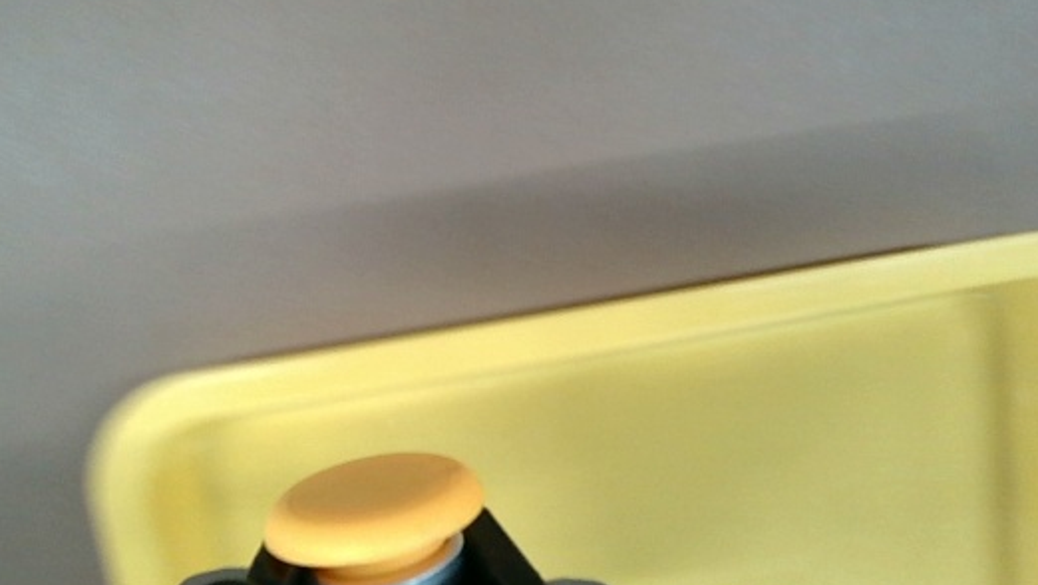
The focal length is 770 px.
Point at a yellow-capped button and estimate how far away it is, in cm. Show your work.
Position in the image: (376, 516)
Endpoints: (263, 544), (481, 490)
Size in the image = √((481 - 263)² + (544 - 490)²) = 225 px
Physical size ≈ 3.9 cm
Distance = focal length · physical size / size in the image = 770 · 3.9 / 225 = 13.3 cm
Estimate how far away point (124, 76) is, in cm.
24.4
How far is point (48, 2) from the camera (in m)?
0.24
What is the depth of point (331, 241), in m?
0.26
